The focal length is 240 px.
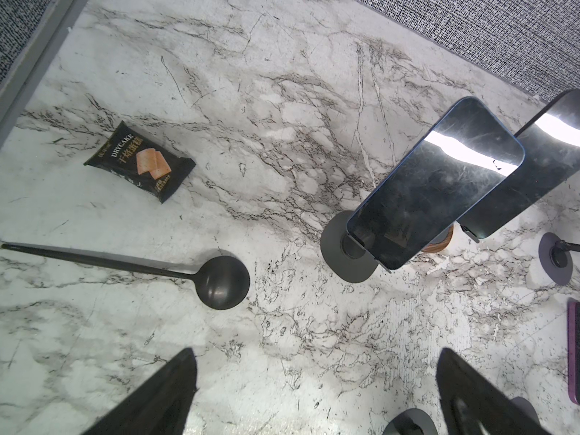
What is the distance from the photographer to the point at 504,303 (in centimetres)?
33.1

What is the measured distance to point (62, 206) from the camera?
240 millimetres

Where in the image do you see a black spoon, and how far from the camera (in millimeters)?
[220,283], 237 millimeters

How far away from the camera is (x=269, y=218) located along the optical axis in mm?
281

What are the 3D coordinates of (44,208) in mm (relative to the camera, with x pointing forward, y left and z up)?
(237, 216, 7)

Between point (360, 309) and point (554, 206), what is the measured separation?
17.51 inches

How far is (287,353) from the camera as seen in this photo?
0.828 ft

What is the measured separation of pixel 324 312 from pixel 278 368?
0.071 metres

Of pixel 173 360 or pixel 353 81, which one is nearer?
pixel 173 360

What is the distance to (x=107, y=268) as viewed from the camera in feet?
0.763

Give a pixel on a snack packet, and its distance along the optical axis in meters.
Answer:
(140,166), 0.244 meters

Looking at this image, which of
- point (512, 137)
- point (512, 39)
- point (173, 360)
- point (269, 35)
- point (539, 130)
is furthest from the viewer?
point (512, 39)

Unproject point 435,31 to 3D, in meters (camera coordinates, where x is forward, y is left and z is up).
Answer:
(0.442, -0.277, 0.329)

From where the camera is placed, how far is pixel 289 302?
264 mm

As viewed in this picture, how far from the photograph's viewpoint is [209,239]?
10.29 inches

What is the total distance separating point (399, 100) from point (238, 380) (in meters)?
0.412

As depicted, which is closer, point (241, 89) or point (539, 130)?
point (539, 130)

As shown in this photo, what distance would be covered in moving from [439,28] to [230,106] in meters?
0.429

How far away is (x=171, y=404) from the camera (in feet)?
0.271
